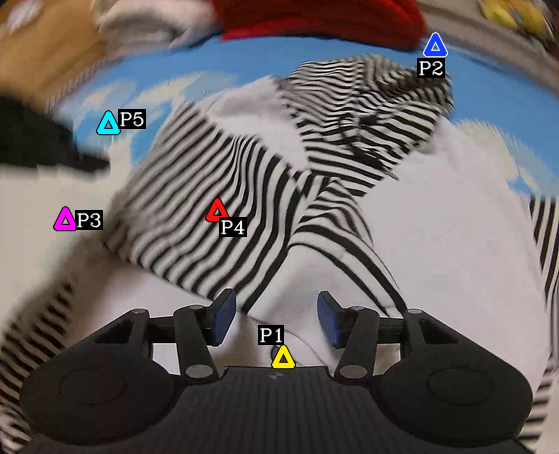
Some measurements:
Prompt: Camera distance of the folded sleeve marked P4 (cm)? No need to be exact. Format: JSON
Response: {"result_cm": 25}

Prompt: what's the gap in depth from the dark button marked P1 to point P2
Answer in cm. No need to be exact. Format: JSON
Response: {"result_cm": 40}

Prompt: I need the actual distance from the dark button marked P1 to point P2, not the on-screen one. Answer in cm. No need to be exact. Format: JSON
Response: {"result_cm": 98}

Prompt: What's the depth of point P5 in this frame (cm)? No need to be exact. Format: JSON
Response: {"result_cm": 42}

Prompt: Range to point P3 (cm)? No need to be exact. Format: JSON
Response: {"result_cm": 29}

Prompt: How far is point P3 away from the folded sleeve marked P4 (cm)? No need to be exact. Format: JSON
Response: {"result_cm": 25}

